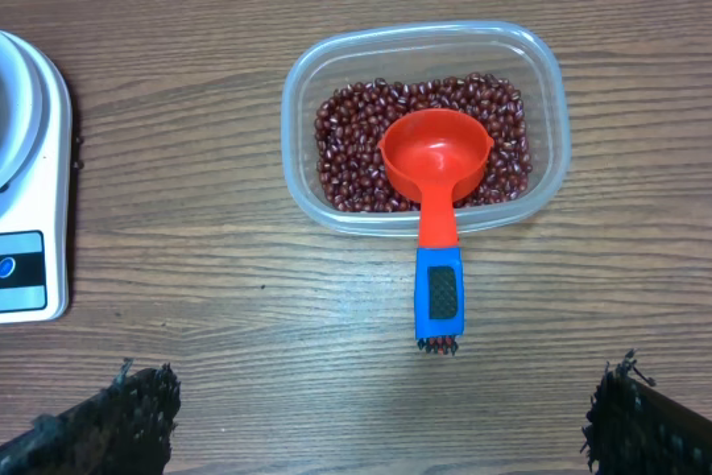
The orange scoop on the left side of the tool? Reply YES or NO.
NO.
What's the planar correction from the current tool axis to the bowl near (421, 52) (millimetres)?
Shift 18 millimeters to the right and 65 millimeters up.
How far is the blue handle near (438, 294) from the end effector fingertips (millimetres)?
About 107 millimeters straight-line.
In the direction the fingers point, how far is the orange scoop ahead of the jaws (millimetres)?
Looks like 212 millimeters.
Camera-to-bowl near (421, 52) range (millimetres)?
Depth: 255 millimeters.
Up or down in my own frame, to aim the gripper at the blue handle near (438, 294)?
For pointing at the blue handle near (438, 294), the required vertical shift in gripper coordinates is down.
